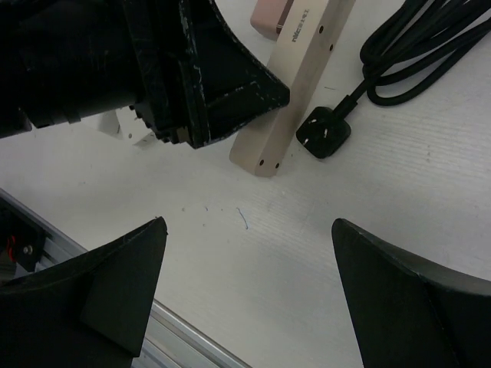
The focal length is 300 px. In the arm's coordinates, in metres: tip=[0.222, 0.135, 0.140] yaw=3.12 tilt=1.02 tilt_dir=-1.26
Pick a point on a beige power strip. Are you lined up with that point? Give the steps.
Beige power strip: pixel (314, 24)
Where the gripper would land, going straight down: (317, 216)
Error right in the image ≈ 0.015 m
Error up in the image ≈ 0.138 m
Image right, in the arm's axes = (cos(yaw), sin(yaw)) = (cos(3.12), sin(3.12)) = (-1.000, 0.022)
Image up, in the arm's axes = (-sin(yaw), cos(yaw)) = (-0.022, -1.000)
Move = error right * image right + error up * image up = 0.015 * (-1.000, 0.022) + 0.138 * (-0.022, -1.000) = (-0.018, -0.138) m
Goal = tip + move = (0.222, 0.135) + (-0.018, -0.138) = (0.204, -0.003) m
Length of the move = sqrt((-0.018)^2 + (-0.138)^2) = 0.139 m
Lined up (within 0.02 m)? 0.139 >= 0.02, so no
